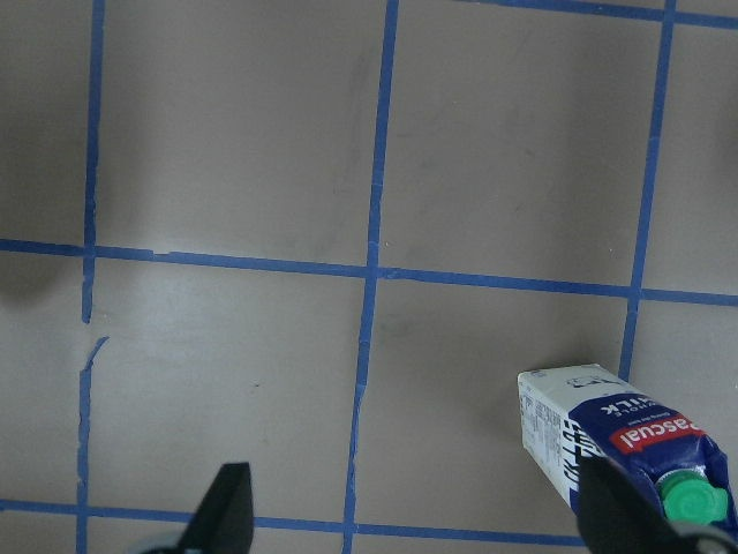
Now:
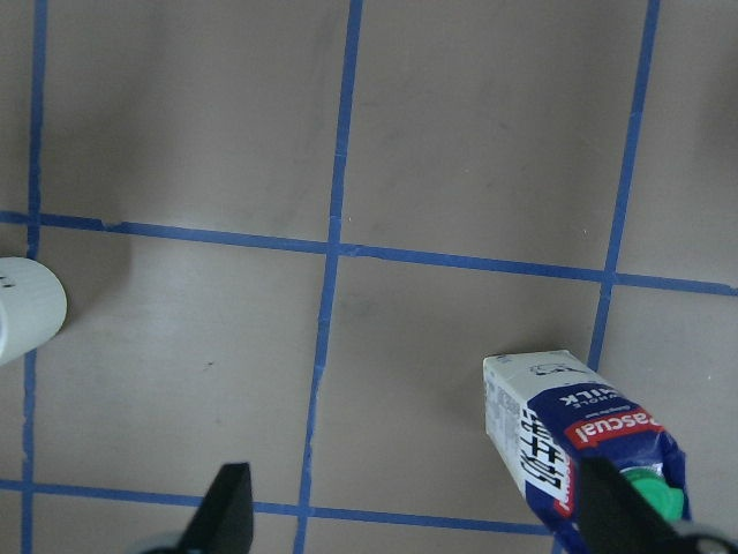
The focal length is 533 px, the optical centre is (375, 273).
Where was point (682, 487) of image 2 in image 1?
[725, 487]
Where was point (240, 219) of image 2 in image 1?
[284, 247]
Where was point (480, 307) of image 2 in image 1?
[513, 324]
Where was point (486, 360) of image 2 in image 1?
[520, 376]
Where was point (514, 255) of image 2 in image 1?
[544, 274]
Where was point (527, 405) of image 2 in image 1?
[568, 416]
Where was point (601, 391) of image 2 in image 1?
[640, 400]
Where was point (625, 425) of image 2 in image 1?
[667, 430]
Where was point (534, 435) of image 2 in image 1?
[577, 444]
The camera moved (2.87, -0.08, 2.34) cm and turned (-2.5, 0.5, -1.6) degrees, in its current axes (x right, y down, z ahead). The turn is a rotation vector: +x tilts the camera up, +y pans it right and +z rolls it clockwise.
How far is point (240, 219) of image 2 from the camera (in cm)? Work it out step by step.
Match in image 1: (284, 247)
Lens distortion: small
With the camera's turn undone = (284, 247) rotated by (2.5, -0.5, 1.6) degrees = (280, 221)
Disparity in x = 280 - 240 = 40 px
Pixels from centre = 280 - 375 = -95 px
Depth = (focal length * move right - pixels from centre * move ahead) / disparity = (533 * 2.87 - (-95) * 2.34) / 40 = (1529.71 - (-222.3)) / 40 = 1752.01 / 40 = 43.8 cm
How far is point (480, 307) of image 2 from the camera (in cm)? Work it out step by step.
Match in image 1: (513, 324)
Lens distortion: small
With the camera's turn undone = (513, 324) rotated by (2.5, -0.5, 1.6) degrees = (506, 304)
Disparity in x = 506 - 480 = 26 px
Pixels from centre = 506 - 375 = 131 px
Depth = (focal length * move right - pixels from centre * move ahead) / disparity = (533 * 2.87 - 131 * 2.34) / 26 = (1529.71 - 306.54) / 26 = 1223.17 / 26 = 47.0 cm
